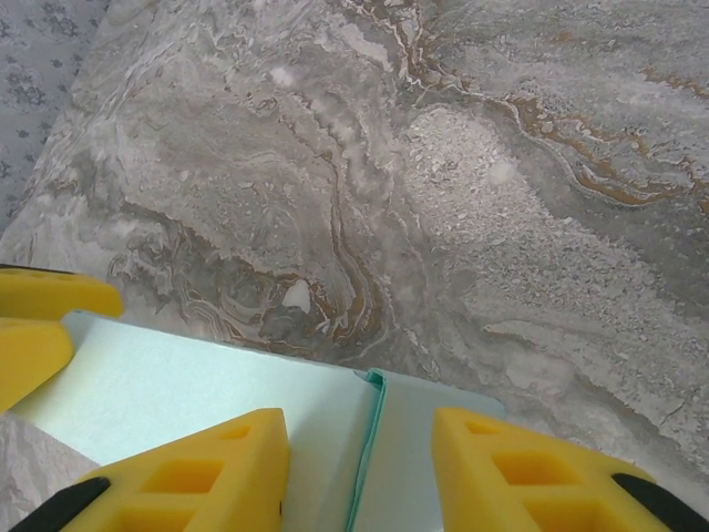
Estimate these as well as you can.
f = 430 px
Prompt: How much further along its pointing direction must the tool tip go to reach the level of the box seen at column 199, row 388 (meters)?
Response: 0.025 m.

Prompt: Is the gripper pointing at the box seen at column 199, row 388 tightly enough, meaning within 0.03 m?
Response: No.

